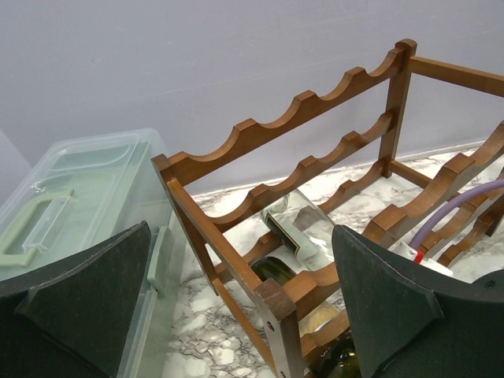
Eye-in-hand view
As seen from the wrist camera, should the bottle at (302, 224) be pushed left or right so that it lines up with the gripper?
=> left
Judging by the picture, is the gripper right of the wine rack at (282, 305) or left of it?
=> left
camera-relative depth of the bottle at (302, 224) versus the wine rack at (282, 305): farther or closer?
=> farther
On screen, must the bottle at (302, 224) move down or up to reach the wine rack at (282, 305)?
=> down
